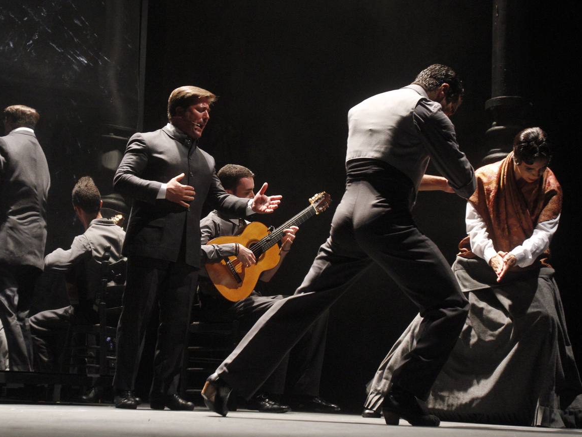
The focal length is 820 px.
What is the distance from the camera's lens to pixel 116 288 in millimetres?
5546

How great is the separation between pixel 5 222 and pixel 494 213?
2807mm

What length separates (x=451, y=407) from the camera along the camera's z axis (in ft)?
13.9

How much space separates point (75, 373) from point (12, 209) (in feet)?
3.65

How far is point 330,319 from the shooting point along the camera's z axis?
20.6ft

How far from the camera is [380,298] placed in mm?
6074

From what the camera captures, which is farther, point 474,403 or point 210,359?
point 210,359

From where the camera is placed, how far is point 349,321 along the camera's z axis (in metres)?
6.19

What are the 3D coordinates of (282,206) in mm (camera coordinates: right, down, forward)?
(-65, -98, 6649)

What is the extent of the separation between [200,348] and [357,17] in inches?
112

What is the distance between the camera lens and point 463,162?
3.50m

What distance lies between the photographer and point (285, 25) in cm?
681

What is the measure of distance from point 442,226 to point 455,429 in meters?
2.59

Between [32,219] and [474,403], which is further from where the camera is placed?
[32,219]

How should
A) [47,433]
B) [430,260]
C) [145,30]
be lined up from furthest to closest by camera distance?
[145,30] > [430,260] > [47,433]

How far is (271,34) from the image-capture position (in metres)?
6.86

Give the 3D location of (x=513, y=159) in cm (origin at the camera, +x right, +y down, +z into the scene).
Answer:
(118, -31, 440)

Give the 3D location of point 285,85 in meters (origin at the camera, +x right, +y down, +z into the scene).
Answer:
(-0.04, -1.09, 6.75)

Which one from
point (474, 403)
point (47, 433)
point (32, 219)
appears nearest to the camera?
point (47, 433)

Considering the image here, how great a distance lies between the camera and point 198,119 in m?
4.70

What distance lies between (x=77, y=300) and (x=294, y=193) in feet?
6.62

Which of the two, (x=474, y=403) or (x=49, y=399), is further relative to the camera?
(x=49, y=399)

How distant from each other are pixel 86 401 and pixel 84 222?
121 centimetres
